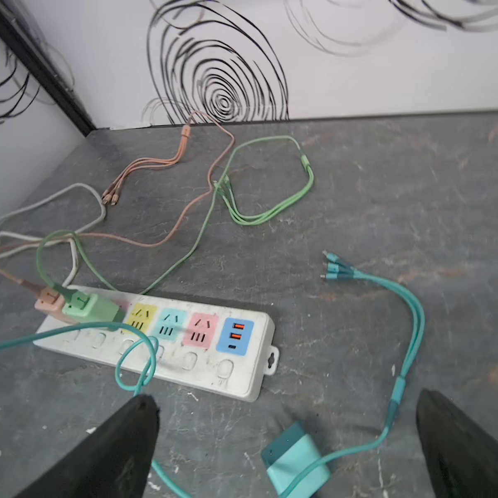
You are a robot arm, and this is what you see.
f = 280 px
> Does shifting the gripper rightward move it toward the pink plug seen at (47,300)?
No
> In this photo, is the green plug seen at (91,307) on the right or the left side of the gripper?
left
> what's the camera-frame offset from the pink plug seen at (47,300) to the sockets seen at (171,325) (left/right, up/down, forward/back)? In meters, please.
right 0.131, down 0.028, forward 0.010
